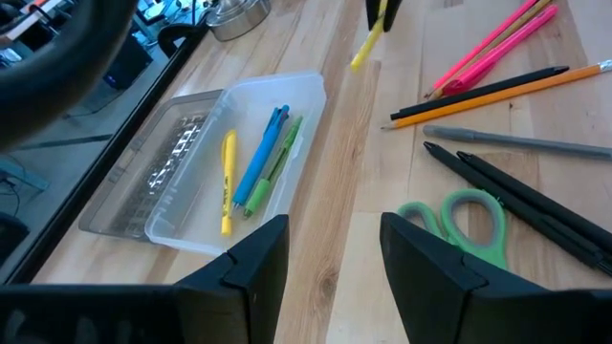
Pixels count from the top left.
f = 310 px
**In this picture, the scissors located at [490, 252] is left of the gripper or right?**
right

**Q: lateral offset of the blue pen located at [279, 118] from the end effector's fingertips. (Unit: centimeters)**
left 4.4 cm

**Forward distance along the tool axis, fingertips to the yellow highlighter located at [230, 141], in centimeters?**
25.8 cm

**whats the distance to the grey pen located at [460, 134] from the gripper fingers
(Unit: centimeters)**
19.6 cm

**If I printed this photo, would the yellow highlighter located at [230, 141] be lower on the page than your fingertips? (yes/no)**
no

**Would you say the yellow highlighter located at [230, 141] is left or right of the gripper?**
left

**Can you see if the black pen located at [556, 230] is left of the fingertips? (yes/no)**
no

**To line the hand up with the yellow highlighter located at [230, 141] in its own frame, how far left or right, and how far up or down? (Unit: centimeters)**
left 10.2 cm / down 3.1 cm

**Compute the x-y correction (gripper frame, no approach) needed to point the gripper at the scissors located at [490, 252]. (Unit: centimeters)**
right 10.7 cm / down 5.9 cm

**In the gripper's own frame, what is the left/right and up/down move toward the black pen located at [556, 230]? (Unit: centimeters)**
right 14.3 cm / down 4.1 cm

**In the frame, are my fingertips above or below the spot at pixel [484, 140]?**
below

